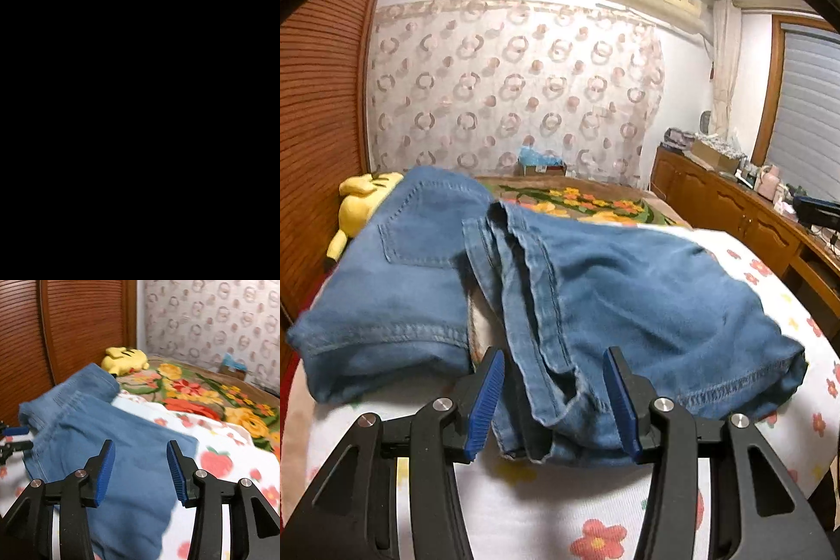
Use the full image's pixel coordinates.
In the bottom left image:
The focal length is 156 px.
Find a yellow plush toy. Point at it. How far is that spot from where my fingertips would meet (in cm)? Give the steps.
Where the fingertips would meet: at (141, 449), depth ~ 12.9 cm
Yellow plush toy: at (125, 358), depth ~ 102.9 cm
Forward = object depth - fingertip depth = 102.9 - 12.9 = 90.0 cm
Right of the fingertips ~ -10.2 cm
Down from the fingertips ~ -35.9 cm
Distance = sqrt(forward**2 + right**2 + down**2) = sqrt(90.0**2 + (-10.2)**2 + (-35.9)**2) = 97.4 cm
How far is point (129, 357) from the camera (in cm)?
105.8
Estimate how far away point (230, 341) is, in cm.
153.7
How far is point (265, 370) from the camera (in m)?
1.419
